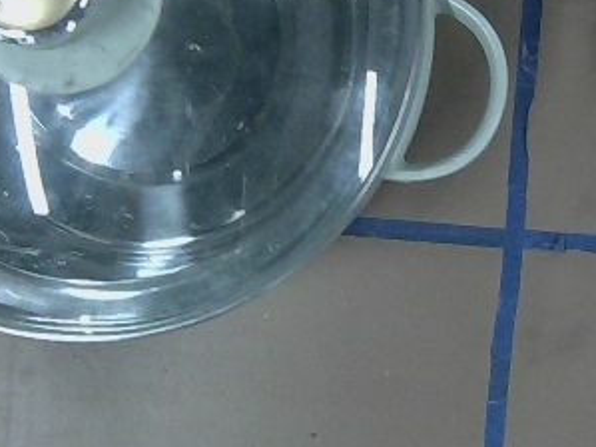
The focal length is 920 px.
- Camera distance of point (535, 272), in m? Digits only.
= 0.461
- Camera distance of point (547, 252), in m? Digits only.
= 0.459
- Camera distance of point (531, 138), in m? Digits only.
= 0.456
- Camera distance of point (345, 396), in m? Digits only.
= 0.474
